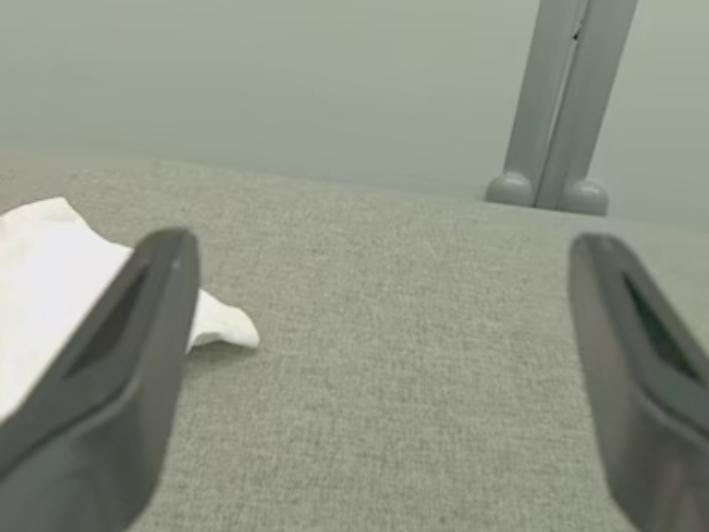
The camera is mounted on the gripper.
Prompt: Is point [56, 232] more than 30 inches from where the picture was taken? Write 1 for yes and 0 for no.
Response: 0

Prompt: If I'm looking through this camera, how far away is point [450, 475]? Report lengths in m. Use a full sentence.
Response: The camera is separated from point [450, 475] by 0.271 meters.

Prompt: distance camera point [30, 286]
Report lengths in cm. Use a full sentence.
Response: Point [30, 286] sits 31.9 centimeters from the camera.

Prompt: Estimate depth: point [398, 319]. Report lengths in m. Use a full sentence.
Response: The estimated depth of point [398, 319] from the camera is 0.335 meters.

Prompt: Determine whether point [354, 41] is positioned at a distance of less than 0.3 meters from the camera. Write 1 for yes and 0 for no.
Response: 0

